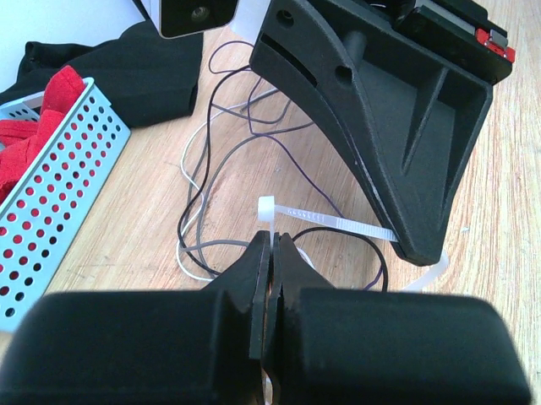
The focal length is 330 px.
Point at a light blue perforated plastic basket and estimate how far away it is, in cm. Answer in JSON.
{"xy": [44, 213], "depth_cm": 33.2}
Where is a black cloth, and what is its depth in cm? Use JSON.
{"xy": [145, 72], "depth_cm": 48.4}
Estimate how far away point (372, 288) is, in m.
0.214
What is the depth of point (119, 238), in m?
0.339
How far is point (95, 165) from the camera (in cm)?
39.2
